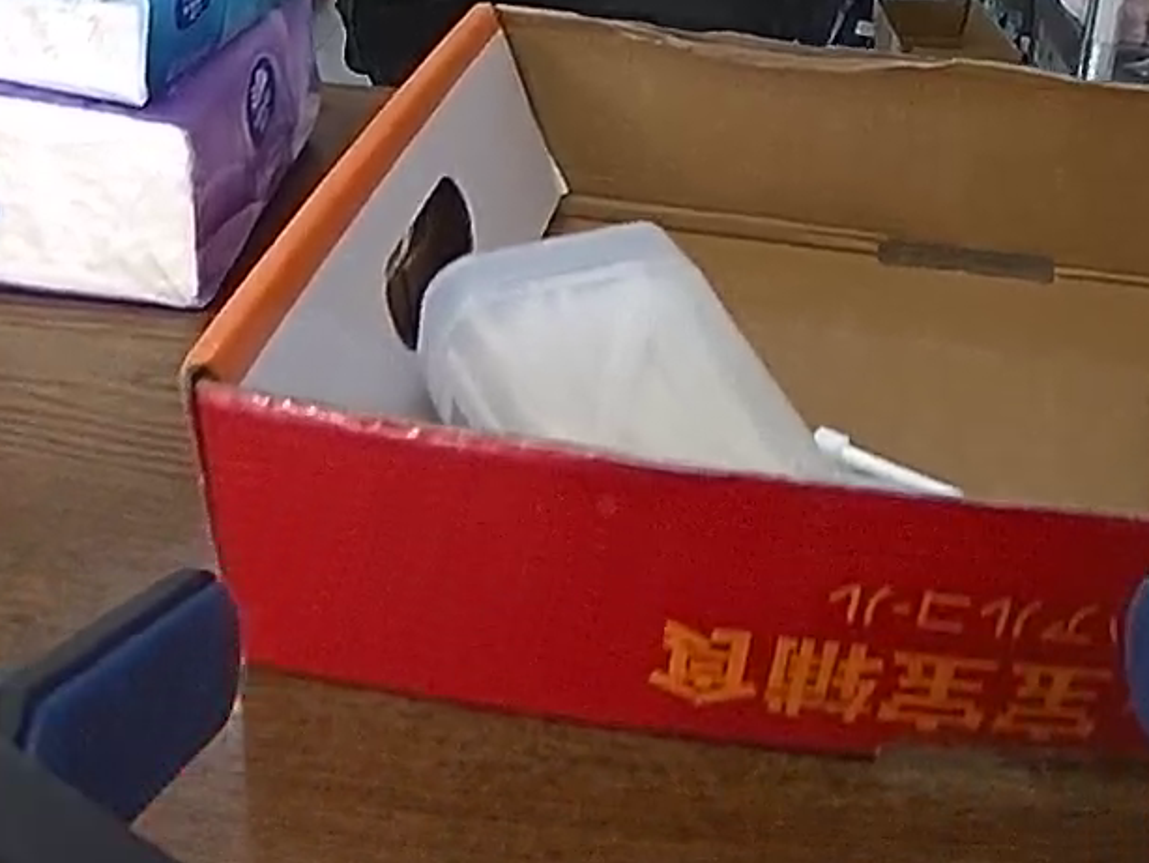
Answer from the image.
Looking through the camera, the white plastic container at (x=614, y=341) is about 294 mm away.
